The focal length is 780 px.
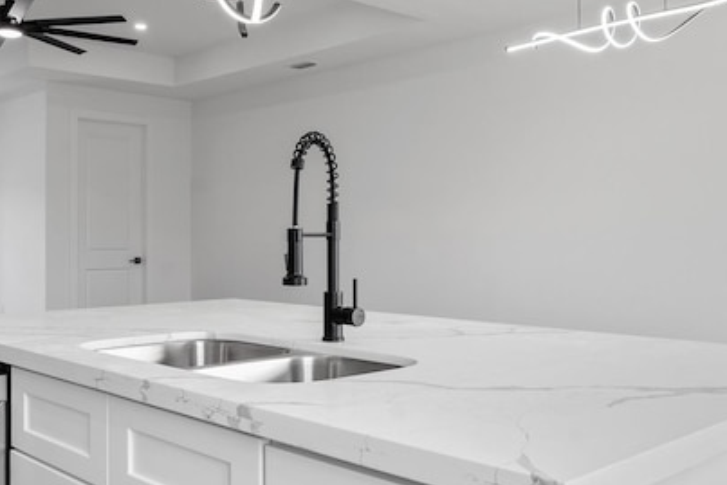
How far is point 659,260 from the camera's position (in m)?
4.67

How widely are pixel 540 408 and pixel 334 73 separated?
576 cm

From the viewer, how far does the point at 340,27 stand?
5741 mm

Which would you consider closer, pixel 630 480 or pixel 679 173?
pixel 630 480

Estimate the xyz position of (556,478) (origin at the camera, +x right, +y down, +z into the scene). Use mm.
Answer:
(185, 227, 753)

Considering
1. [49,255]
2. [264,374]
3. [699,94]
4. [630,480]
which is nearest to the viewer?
[630,480]

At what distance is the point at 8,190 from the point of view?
791 centimetres

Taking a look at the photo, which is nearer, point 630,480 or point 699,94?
point 630,480

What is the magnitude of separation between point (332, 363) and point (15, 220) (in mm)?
6953

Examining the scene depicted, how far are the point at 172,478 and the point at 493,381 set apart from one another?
1.77 feet

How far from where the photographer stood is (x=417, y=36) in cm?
555

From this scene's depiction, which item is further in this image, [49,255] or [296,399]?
[49,255]

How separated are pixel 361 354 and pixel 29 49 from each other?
5923mm

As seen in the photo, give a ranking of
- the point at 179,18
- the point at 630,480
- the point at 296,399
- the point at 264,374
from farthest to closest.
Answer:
the point at 179,18, the point at 264,374, the point at 296,399, the point at 630,480

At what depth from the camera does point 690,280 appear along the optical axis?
4551 mm

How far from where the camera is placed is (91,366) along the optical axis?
1.42 metres

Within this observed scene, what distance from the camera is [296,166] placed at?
5.86ft

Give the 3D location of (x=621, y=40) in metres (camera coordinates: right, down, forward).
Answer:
(1.62, -1.27, 4.96)

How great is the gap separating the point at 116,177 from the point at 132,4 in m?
2.54

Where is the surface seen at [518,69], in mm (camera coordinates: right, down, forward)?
(1050, -1173, 5331)

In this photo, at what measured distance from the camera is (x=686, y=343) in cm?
170

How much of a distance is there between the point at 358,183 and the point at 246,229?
1.58 meters

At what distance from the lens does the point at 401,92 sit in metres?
6.07
